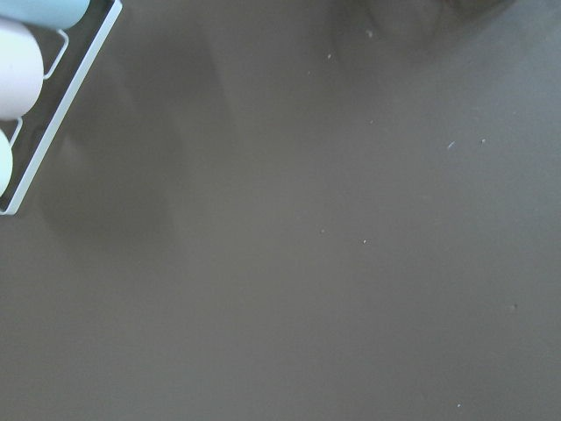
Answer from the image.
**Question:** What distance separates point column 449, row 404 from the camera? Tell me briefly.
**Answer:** It's roughly 39.0 centimeters from the lens.

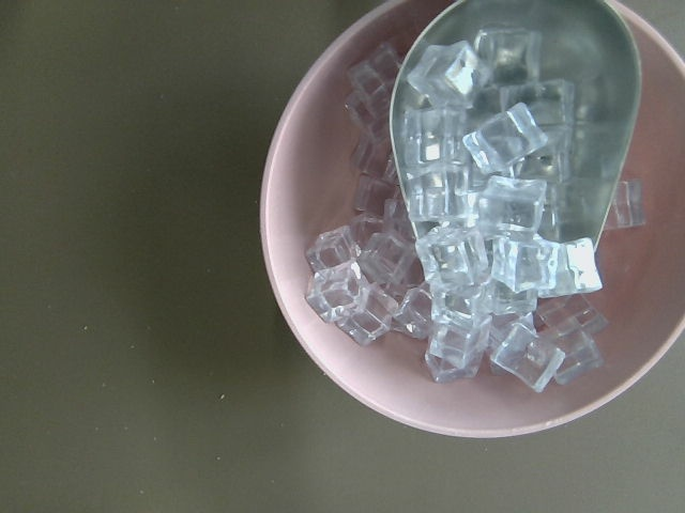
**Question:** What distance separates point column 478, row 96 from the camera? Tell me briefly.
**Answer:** It's roughly 20.9 centimeters from the lens.

